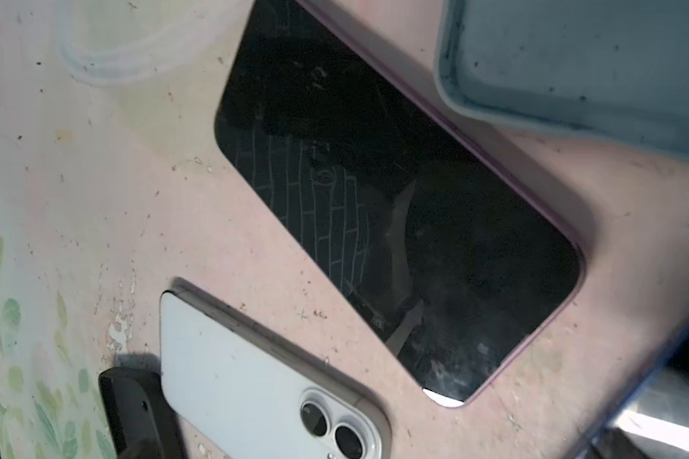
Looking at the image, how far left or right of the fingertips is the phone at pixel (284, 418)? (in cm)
3.8 left
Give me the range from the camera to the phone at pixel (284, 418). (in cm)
20.3
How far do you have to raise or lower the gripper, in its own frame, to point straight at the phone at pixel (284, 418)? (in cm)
8.6 down
